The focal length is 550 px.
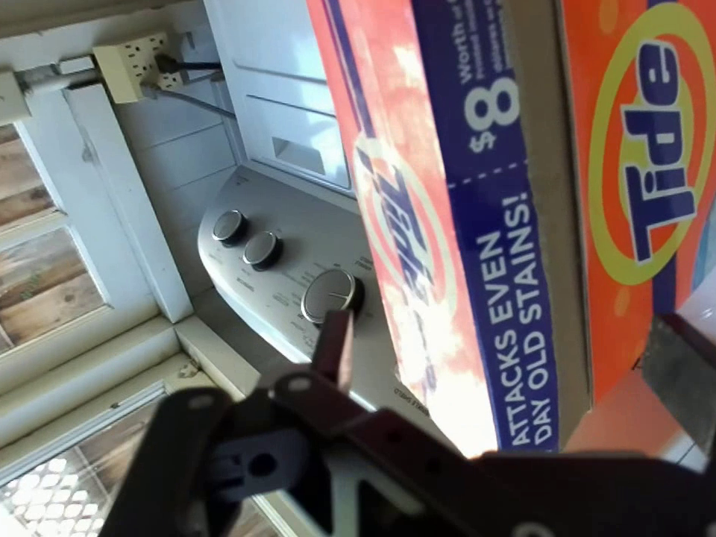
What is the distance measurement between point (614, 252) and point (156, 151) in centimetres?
87.5

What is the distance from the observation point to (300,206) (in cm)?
72.4

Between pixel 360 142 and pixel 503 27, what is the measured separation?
7.6cm

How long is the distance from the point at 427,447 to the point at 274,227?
647mm

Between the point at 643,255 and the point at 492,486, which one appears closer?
the point at 492,486

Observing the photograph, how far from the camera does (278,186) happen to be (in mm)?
774

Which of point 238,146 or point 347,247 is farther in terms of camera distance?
point 238,146

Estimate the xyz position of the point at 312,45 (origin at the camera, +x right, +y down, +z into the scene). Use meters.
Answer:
(-0.050, -0.251, 0.620)

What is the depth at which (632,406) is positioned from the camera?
39.8 cm

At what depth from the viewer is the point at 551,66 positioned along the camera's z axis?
0.191 metres

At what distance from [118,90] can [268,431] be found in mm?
867

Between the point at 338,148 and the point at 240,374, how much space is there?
1.416 feet

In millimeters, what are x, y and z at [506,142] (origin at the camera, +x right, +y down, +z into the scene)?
(49, -42, 179)

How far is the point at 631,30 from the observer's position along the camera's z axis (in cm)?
22.0

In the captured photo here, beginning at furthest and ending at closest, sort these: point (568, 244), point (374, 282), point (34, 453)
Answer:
1. point (34, 453)
2. point (374, 282)
3. point (568, 244)

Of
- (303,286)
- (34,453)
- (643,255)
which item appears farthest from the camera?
(34,453)

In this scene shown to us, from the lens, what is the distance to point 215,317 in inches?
40.82

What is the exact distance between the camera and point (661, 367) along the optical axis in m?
0.144

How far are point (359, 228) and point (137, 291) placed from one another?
56.4 cm

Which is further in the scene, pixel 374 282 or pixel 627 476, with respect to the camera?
pixel 374 282

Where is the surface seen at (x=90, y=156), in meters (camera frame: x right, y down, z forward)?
(-0.422, -0.177, 0.898)

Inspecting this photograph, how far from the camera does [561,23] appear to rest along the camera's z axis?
0.188 m

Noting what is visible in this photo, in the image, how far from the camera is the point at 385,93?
0.189 m
